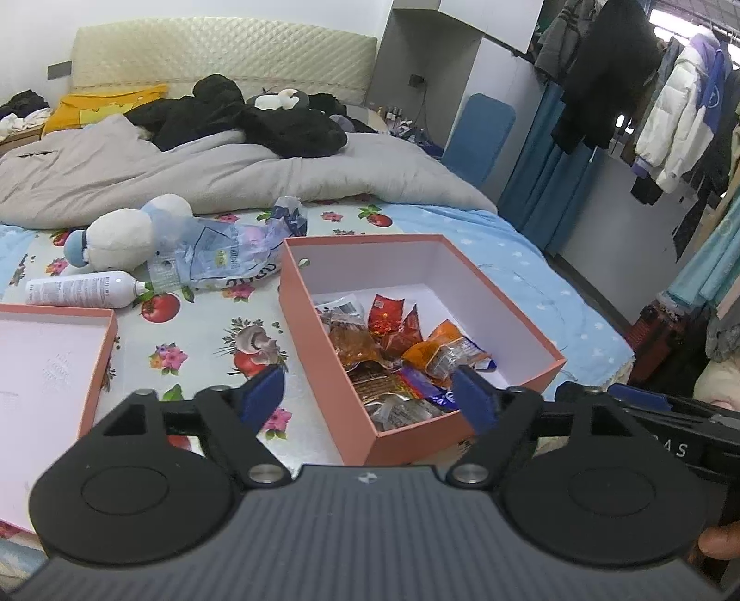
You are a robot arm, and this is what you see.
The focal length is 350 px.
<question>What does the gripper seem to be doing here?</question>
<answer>Probably packing or unpacking a box of packets</answer>
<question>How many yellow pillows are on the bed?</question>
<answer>One</answer>
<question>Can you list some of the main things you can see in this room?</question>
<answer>Bed, pink boxes, packets, plush toy, bottle, hanging clothes</answer>
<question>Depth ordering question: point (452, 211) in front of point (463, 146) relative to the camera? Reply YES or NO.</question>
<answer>YES</answer>
